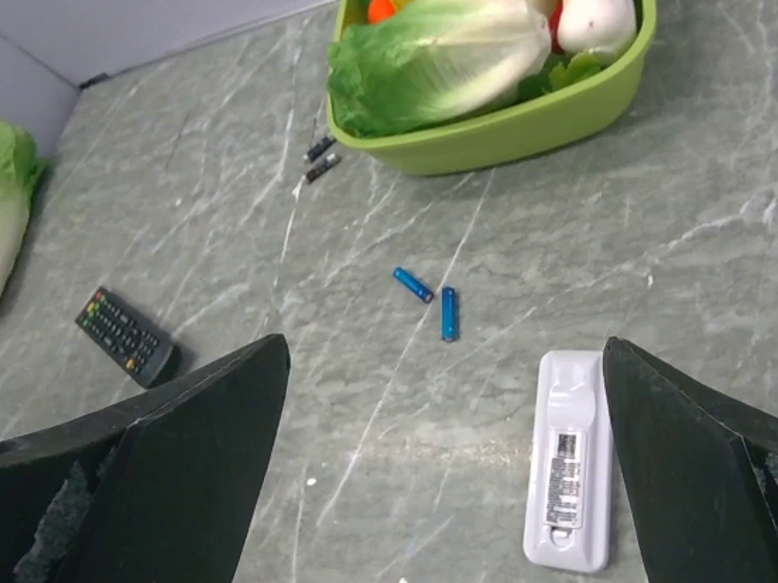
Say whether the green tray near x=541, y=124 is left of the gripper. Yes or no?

no

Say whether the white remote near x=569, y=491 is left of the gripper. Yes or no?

no

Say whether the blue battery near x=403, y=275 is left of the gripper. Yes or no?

yes

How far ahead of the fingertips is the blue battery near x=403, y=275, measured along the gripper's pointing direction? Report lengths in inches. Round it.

roughly 9 inches

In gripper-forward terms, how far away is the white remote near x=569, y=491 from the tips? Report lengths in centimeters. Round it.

roughly 3 centimeters

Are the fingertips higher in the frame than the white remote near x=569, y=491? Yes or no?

yes

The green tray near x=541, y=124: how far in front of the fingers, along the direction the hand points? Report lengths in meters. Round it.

roughly 0.28 meters

